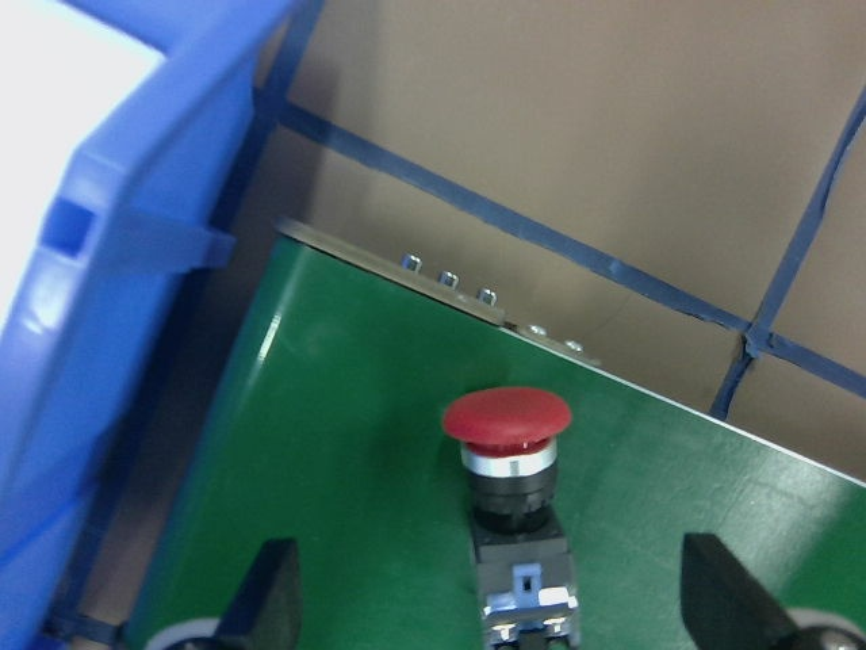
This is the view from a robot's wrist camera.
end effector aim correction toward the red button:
Right by 1 cm / up by 2 cm.
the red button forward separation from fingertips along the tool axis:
5 cm.
